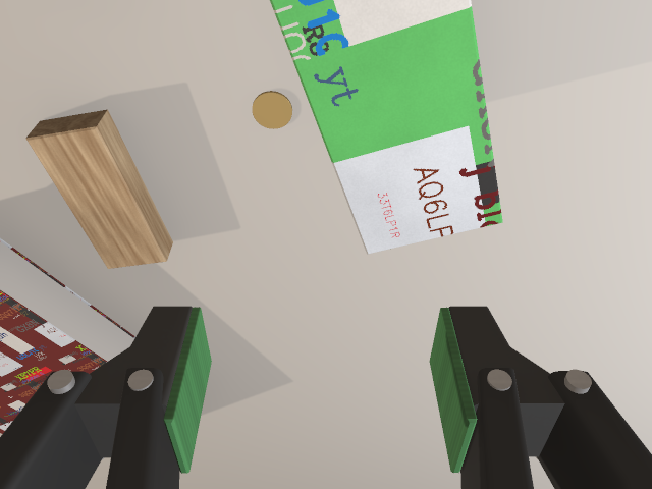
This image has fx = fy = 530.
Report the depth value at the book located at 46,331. 14.4 inches
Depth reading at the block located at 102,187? 11.9 inches
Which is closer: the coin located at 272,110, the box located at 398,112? the box
